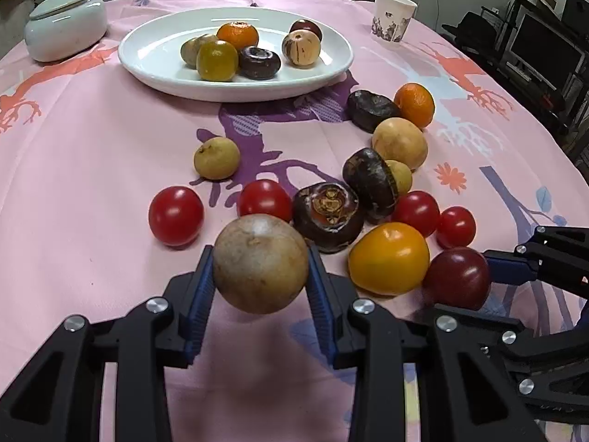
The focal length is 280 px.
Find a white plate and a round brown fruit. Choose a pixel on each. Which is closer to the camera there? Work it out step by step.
White plate: pixel (150, 50), depth ≈ 28.8 cm
Round brown fruit: pixel (260, 256), depth ≈ 9.7 cm
Comparison: 9.7 < 28.8
Closer: round brown fruit
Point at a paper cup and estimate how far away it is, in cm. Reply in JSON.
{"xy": [393, 10], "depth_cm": 34.1}
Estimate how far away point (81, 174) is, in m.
0.173
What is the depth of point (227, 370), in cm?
10.7
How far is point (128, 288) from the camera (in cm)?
12.8
